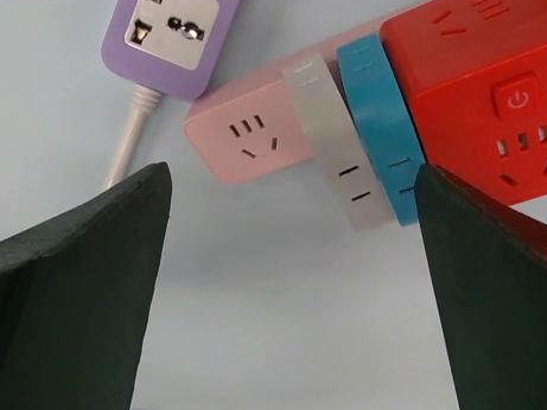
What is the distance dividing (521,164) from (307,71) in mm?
75

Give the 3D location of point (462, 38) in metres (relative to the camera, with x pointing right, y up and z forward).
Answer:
(0.058, 0.051, 0.136)

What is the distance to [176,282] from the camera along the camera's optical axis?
0.264 m

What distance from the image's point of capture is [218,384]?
281 mm

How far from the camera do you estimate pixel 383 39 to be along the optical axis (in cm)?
15.7

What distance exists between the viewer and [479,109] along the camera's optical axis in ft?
0.431

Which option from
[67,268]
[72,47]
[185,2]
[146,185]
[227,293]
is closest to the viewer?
[67,268]

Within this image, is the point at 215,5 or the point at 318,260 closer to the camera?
the point at 215,5

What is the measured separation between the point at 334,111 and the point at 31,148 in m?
0.169

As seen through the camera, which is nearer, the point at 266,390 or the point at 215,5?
the point at 215,5

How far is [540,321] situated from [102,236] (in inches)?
3.38

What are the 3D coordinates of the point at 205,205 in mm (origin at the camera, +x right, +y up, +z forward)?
(-37, 0, 261)

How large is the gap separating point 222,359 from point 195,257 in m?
0.064

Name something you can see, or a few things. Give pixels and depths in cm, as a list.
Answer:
- red cube (510, 91): 12.6 cm

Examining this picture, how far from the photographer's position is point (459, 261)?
0.111m

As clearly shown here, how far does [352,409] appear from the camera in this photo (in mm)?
306

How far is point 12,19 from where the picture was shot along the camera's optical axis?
0.222 meters

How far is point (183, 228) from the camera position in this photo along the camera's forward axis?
260 mm
